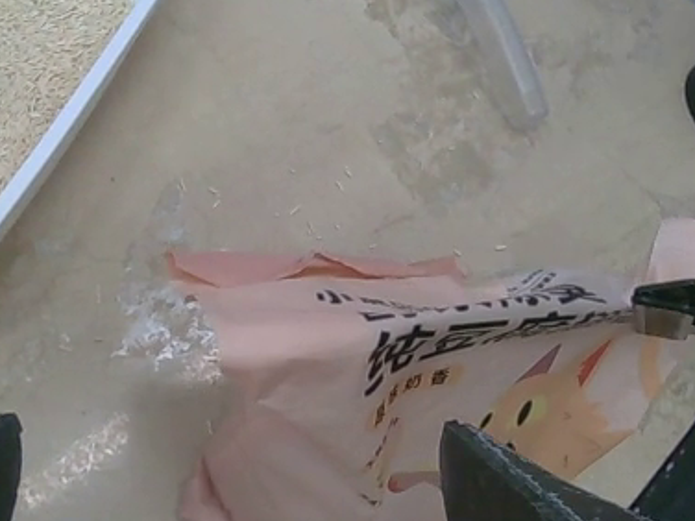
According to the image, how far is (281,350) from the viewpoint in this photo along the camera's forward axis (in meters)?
0.228

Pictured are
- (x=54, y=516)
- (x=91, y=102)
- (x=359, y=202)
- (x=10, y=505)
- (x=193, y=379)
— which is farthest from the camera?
(x=359, y=202)

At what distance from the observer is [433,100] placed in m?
0.551

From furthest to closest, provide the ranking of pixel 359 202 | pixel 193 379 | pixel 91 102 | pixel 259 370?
pixel 359 202
pixel 193 379
pixel 91 102
pixel 259 370

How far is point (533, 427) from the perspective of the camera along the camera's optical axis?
33.7 cm

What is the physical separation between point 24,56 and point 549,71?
400mm

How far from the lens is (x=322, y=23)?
0.547 meters

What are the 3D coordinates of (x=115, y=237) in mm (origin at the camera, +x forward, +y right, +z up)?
(416, -137, 14)

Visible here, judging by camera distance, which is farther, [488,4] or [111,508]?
[488,4]

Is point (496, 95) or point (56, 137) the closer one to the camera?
point (56, 137)

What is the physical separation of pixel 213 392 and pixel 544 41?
16.23 inches

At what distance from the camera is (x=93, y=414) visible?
368mm

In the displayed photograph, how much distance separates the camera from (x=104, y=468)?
0.358 metres

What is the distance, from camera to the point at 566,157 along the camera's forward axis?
1.882 feet

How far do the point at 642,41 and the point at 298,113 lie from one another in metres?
0.343

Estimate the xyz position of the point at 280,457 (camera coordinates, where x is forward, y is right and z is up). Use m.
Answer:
(0.265, -0.026, -0.074)

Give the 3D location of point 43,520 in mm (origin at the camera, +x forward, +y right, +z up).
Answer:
(337, -152, -130)

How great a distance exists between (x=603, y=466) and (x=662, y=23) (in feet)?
1.391

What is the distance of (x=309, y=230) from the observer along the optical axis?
18.32 inches

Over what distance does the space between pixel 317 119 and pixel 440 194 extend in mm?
100

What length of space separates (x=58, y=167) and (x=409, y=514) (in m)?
0.283

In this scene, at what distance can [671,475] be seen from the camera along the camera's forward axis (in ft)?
1.564

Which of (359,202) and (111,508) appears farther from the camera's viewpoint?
(359,202)
